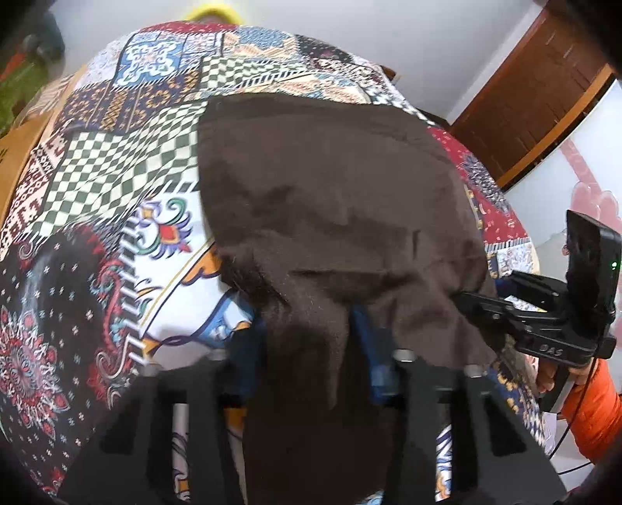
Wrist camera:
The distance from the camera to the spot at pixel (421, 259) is 0.15 m.
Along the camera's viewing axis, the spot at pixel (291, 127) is 0.18 m out.
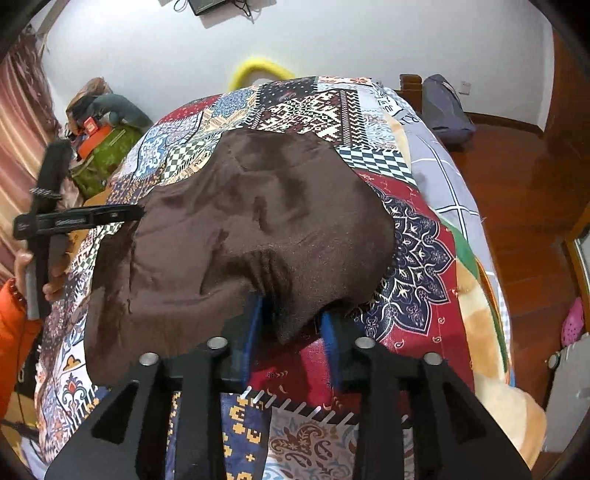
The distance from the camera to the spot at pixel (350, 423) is 0.09 m.
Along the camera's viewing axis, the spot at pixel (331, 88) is 0.40 m out.
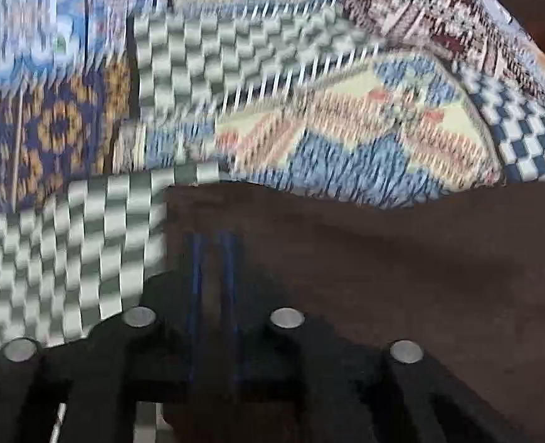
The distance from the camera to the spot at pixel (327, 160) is 0.24 m.
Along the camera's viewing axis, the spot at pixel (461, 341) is 0.16 m out.
